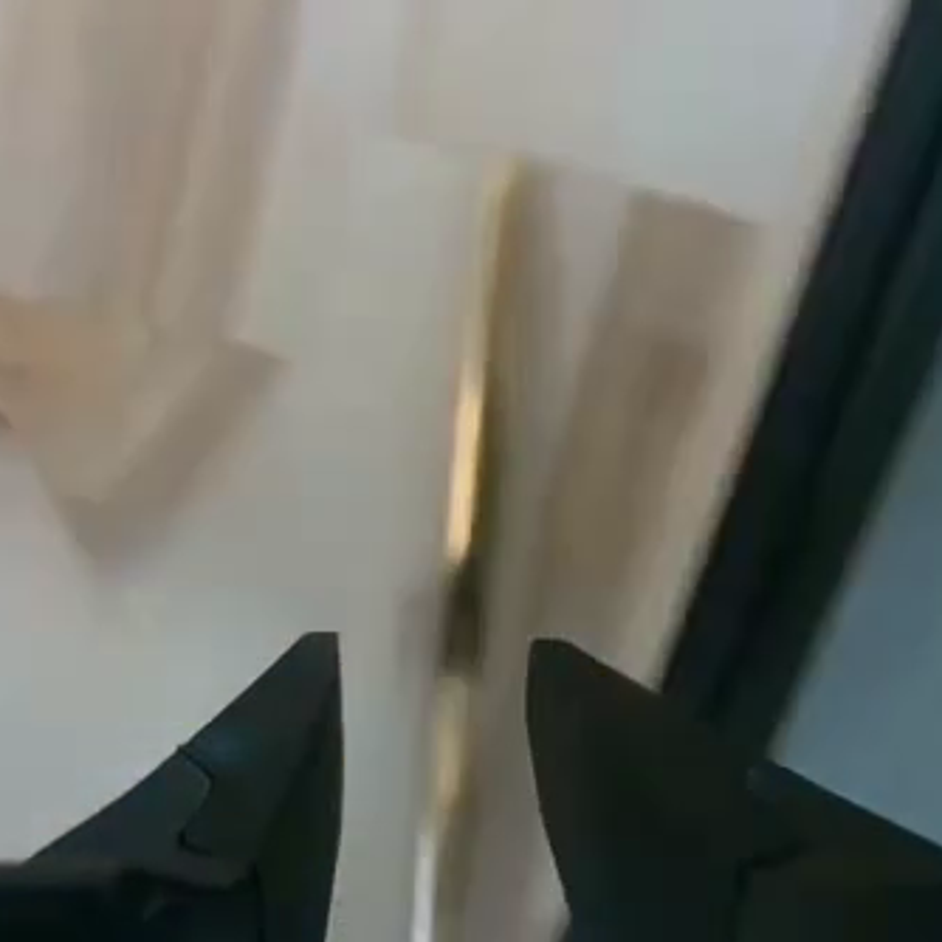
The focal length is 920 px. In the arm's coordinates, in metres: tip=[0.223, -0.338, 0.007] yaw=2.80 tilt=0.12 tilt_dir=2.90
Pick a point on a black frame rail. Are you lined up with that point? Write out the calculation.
Black frame rail: at (855, 424)
Where the gripper would land: (421, 632)
Offset right in the image: about 0.053 m
Offset up in the image: about 0.027 m
Image right, in the arm's axes = (cos(yaw), sin(yaw)) = (cos(2.80), sin(2.80)) = (-0.942, 0.335)
Image up, in the arm's axes = (-sin(yaw), cos(yaw)) = (-0.335, -0.942)
Move = offset right * image right + offset up * image up = 0.053 * (-0.942, 0.335) + 0.027 * (-0.335, -0.942) = (-0.059, -0.008) m
Target = tip + move = (0.223, -0.338) + (-0.059, -0.008) = (0.164, -0.346) m
Distance to move = sqrt((-0.059)^2 + (-0.008)^2) = 0.060 m
Lined up (within 0.02 m)? 0.060 >= 0.02, so no
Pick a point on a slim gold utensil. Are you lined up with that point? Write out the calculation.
Slim gold utensil: at (466, 480)
Where the gripper would land: (421, 632)
Offset right in the image: about 0.005 m
Offset up in the image: about 0.021 m
Image right, in the arm's axes = (cos(yaw), sin(yaw)) = (cos(2.80), sin(2.80)) = (-0.942, 0.335)
Image up, in the arm's axes = (-sin(yaw), cos(yaw)) = (-0.335, -0.942)
Move = offset right * image right + offset up * image up = 0.005 * (-0.942, 0.335) + 0.021 * (-0.335, -0.942) = (-0.012, -0.018) m
Target = tip + move = (0.223, -0.338) + (-0.012, -0.018) = (0.211, -0.356) m
Distance to move = sqrt((-0.012)^2 + (-0.018)^2) = 0.022 m
Lined up (within 0.02 m)? 0.022 >= 0.02, so no
